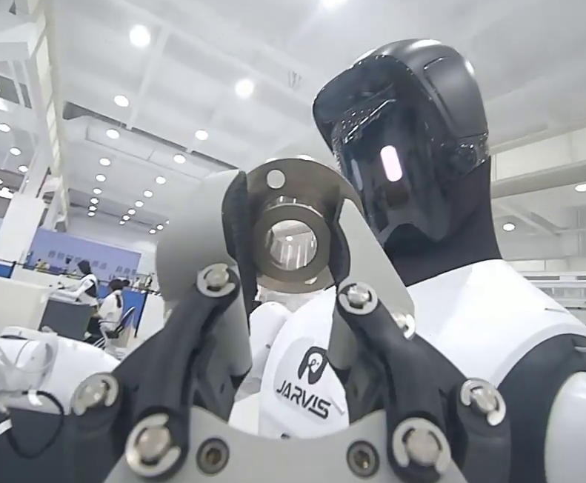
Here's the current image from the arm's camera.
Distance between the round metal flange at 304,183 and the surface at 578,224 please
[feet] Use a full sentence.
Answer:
The round metal flange at 304,183 and the surface at 578,224 are 28.3 feet apart.
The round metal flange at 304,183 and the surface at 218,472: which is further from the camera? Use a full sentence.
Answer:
For the round metal flange at 304,183 versus the surface at 218,472, the deeper object is the round metal flange at 304,183.
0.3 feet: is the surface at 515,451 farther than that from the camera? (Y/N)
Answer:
Y
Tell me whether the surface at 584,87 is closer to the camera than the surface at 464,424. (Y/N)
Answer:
N
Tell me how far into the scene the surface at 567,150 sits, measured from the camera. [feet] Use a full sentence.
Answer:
The scene depth at the surface at 567,150 is 17.5 feet.
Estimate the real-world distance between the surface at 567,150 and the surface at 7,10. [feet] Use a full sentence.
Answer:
The distance from the surface at 567,150 to the surface at 7,10 is 28.4 feet.
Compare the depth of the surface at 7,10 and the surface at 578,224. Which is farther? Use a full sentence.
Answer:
Of the surface at 7,10 and the surface at 578,224, the more distant from the viewpoint is the surface at 578,224.
